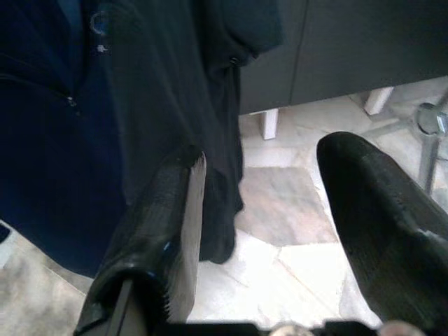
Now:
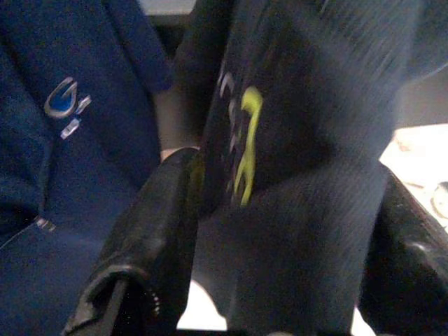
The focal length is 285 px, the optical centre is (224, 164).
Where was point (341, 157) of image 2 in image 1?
out of view
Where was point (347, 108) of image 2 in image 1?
out of view
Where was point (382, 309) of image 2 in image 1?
on the gripper
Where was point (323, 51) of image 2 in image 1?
out of view
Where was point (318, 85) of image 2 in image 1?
out of view
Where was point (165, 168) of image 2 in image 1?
on the gripper
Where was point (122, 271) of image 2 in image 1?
on the gripper
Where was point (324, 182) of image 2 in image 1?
out of view
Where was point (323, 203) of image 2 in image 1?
out of view
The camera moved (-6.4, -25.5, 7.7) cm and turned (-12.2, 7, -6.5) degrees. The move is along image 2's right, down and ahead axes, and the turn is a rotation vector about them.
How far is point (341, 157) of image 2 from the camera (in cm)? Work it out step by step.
In image 1: out of view, so can't triangulate
Depth by eye ≈ 6.0 cm
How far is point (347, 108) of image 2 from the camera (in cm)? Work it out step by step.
In image 1: out of view, so can't triangulate
Depth by eye ≈ 6.1 cm
